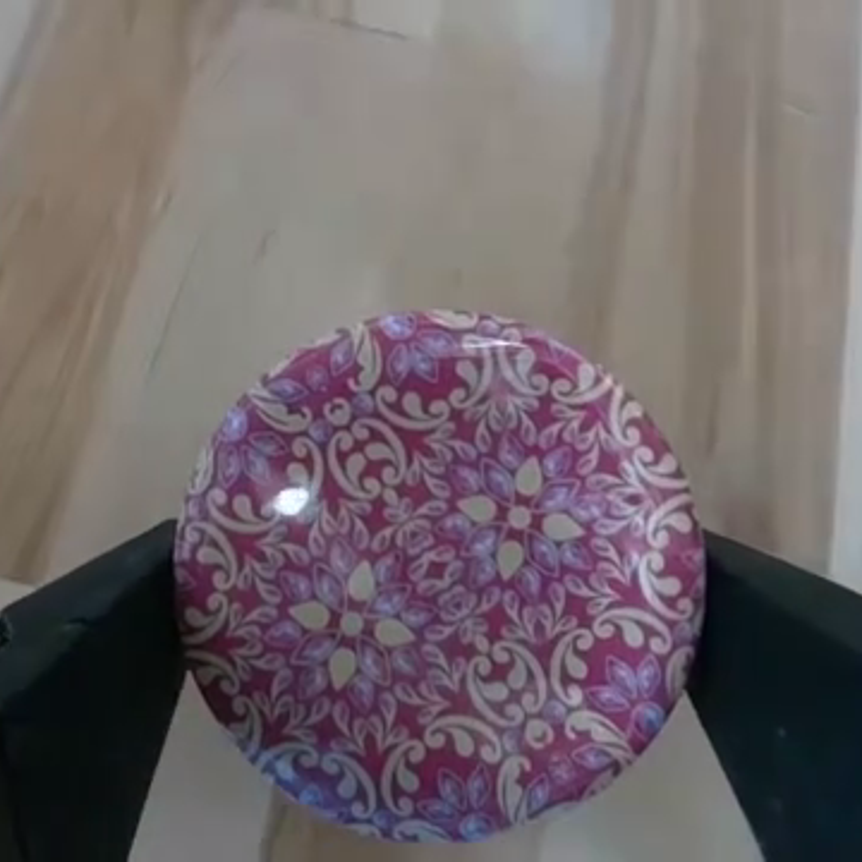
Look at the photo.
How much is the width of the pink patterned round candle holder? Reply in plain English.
I'd estimate 60 millimetres.
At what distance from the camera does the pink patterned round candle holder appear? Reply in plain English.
About 87 millimetres from the camera.
